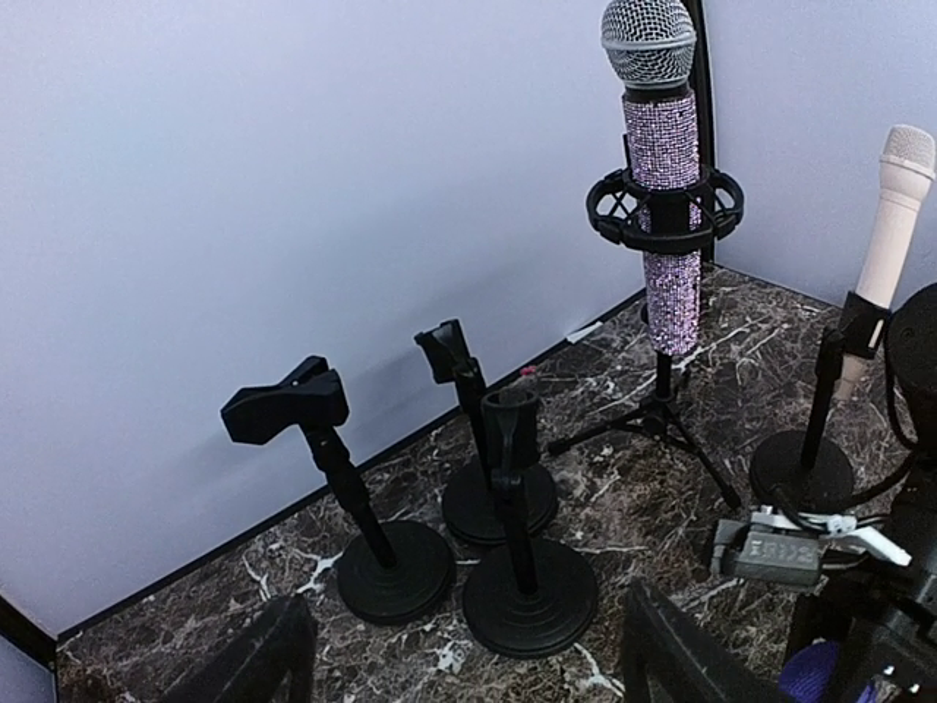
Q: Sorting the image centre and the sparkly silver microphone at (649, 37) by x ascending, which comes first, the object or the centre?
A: The centre.
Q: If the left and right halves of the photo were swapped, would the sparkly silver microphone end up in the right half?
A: No.
